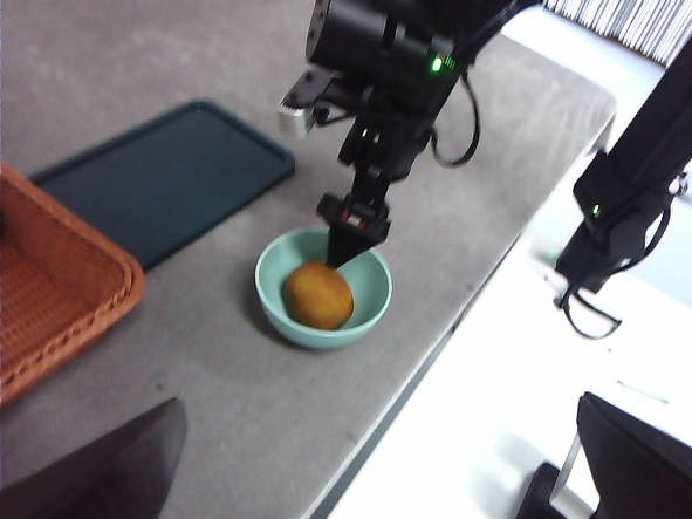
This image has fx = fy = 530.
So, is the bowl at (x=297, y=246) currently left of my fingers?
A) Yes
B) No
A)

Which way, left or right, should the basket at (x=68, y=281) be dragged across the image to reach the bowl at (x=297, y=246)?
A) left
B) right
B)

